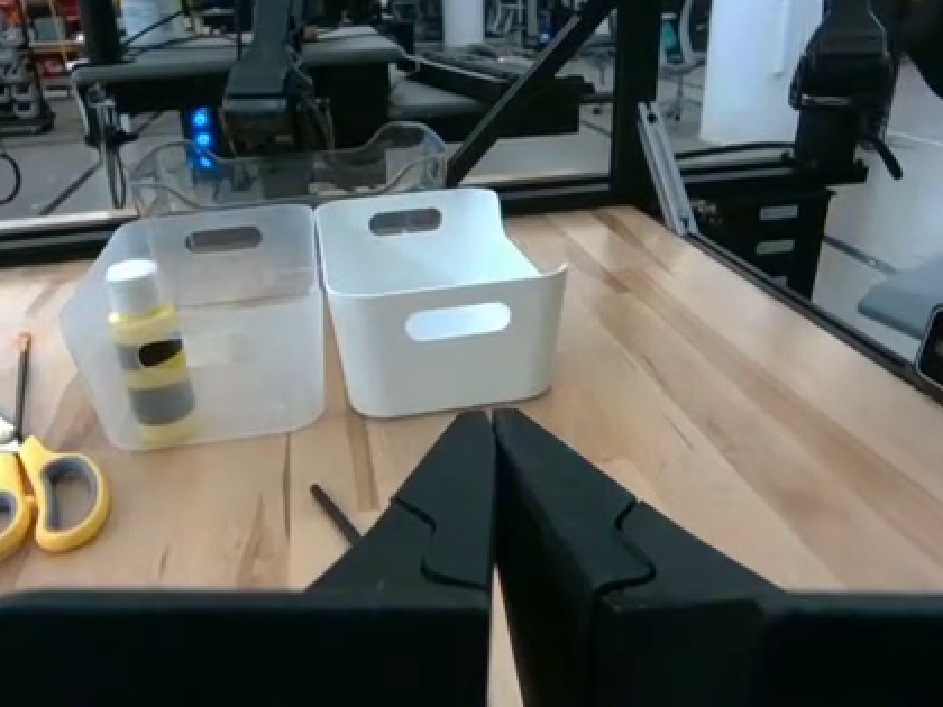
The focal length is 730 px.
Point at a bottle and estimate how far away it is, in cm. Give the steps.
Location: (142, 315)
Opposite edges: (127, 260), (175, 442)
Apparent size = √((175 - 127)² + (442 - 260)²) = 188 px
Actual size ≈ 10.6 cm
Distance = focal length · actual size / apparent size = 730 · 10.6 / 188 = 41.2 cm
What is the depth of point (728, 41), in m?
4.097
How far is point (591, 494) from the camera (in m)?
0.077
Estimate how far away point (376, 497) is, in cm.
36.2
